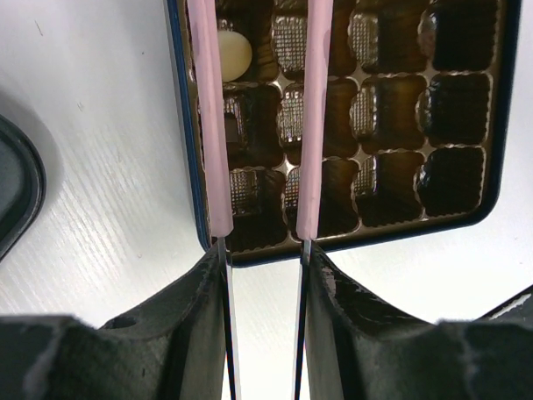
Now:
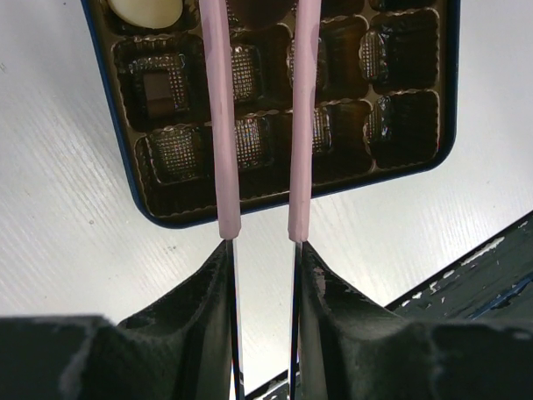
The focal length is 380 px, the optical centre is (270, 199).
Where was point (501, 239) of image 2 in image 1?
[528, 295]
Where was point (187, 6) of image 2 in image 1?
[255, 62]
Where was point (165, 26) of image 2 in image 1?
[233, 79]
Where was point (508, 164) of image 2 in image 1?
out of view
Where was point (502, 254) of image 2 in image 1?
[529, 311]
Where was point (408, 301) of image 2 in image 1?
hidden
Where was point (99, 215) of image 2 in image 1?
[148, 249]
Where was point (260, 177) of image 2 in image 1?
hidden
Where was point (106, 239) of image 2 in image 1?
[151, 273]
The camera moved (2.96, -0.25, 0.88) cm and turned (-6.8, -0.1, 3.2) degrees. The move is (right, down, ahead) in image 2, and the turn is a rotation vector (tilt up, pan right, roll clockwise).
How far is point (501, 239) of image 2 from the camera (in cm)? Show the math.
Match in image 1: (528, 295)
Lens distortion: small
With the camera's turn undone = (528, 295) rotated by (6.8, 0.1, -3.2) degrees = (527, 234)
Disparity in x = 527 - 501 = 26 px
Pixels from centre = 527 - 270 = 257 px
Depth = (focal length · move right - pixels from centre · move ahead) / disparity = (380 · 2.96 - 257 · 0.88) / 26 = (1124.8 - 226.16) / 26 = 898.64 / 26 = 34.6 cm
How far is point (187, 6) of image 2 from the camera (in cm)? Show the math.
Match in image 1: (255, 62)
Lens distortion: small
With the camera's turn undone = (255, 62) rotated by (6.8, 0.1, -3.2) degrees = (246, 10)
Disparity in x = 246 - 187 = 59 px
Pixels from centre = 246 - 270 = -24 px
Depth = (focal length · move right - pixels from centre · move ahead) / disparity = (380 · 2.96 - (-24) · 0.88) / 59 = (1124.8 - (-21.12)) / 59 = 1145.92 / 59 = 19.4 cm
